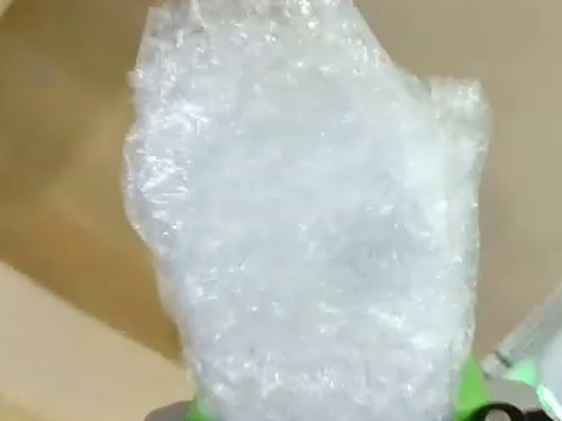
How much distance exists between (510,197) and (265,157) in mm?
391

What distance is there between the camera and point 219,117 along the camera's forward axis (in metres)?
0.10

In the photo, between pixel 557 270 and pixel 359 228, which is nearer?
pixel 359 228

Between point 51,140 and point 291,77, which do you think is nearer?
point 291,77

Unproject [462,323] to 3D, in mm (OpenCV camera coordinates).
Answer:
(32, 20, 104)

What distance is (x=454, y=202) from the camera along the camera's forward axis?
0.319ft

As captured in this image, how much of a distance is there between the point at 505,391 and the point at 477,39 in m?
0.32

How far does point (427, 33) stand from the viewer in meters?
0.38

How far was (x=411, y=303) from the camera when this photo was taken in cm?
10.1

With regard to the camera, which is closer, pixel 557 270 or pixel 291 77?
pixel 291 77

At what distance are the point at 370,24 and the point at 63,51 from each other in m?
0.19

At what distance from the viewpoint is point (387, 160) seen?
9.5cm

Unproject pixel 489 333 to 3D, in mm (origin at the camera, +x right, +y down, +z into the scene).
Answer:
(180, 109, 509)

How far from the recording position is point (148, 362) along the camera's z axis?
35.5cm

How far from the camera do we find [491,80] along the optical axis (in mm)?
399

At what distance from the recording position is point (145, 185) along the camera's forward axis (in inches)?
4.05

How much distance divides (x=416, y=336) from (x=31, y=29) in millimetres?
317
